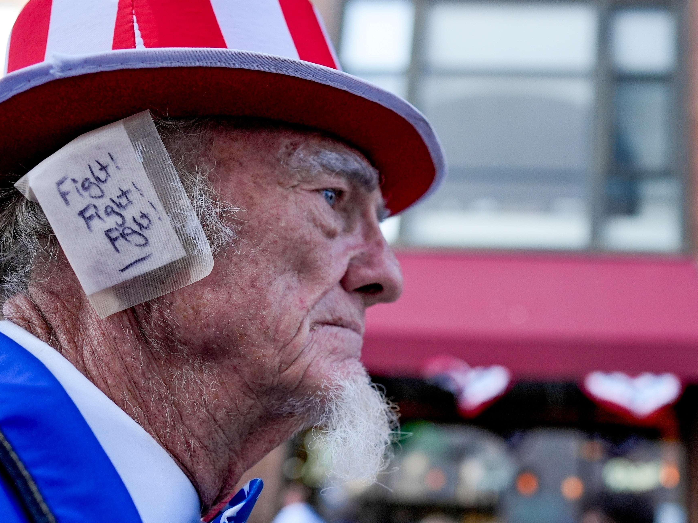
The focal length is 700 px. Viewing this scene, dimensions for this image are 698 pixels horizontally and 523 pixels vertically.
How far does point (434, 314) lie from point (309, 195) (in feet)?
15.4

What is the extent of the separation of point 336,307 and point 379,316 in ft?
14.9

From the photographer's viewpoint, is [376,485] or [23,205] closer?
[23,205]

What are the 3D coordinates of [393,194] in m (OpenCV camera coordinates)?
(0.11, -0.17, 1.78)

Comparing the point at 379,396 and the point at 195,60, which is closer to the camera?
the point at 195,60

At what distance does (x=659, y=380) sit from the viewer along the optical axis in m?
5.92

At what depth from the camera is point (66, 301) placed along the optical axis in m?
1.20

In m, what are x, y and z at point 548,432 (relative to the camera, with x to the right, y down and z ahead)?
(2.26, 1.94, 7.92)

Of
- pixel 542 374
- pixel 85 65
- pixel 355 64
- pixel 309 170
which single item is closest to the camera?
pixel 85 65

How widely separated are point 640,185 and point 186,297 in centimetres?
656

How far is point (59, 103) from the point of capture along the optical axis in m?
1.14

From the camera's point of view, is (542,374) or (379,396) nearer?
(379,396)

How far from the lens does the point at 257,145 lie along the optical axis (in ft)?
4.14

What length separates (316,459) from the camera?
787 centimetres

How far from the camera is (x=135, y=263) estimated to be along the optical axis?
1128mm

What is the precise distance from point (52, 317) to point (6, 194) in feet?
1.00

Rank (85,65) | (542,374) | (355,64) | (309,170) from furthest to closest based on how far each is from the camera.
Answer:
(355,64), (542,374), (309,170), (85,65)

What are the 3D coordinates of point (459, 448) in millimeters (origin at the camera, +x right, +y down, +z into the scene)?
(1305, 2214, 8290)

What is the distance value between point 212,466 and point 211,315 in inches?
10.9

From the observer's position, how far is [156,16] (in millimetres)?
1171

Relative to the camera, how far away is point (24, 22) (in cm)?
128

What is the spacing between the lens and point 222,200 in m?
1.22

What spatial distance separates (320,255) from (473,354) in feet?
15.0
